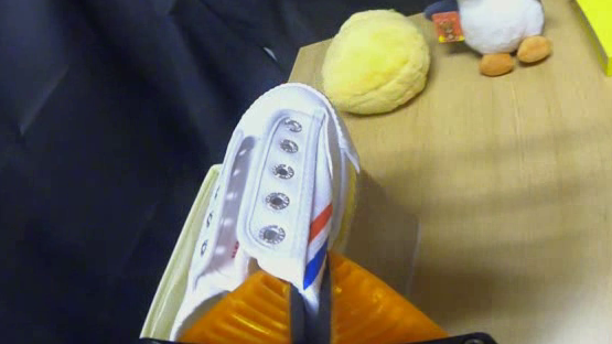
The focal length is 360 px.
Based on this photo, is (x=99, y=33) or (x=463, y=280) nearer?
(x=463, y=280)

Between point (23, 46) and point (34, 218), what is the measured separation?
17.04 inches

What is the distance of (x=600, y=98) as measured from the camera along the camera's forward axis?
0.32m

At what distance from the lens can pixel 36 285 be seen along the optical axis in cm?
60.0

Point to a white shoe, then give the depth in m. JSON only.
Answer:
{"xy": [280, 194], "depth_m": 0.145}

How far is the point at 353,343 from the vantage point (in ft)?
0.30

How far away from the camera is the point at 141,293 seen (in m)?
0.79

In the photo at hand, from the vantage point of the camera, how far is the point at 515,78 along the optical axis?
0.41 meters

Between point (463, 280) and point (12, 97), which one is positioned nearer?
point (463, 280)

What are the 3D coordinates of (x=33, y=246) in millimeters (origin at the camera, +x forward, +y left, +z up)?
(612, 581, -223)

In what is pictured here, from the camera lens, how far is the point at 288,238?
0.13 meters

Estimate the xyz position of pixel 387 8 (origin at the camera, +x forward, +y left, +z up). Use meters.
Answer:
(0.738, -0.192, 0.426)

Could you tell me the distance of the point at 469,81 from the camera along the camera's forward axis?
450mm

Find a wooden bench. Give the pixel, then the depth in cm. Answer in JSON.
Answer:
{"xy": [561, 191], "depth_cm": 31.7}

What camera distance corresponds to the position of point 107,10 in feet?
2.31

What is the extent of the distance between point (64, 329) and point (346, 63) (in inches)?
34.11

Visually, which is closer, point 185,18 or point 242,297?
point 242,297

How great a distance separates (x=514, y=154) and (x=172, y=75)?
2.607 ft

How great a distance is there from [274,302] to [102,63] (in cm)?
83.3
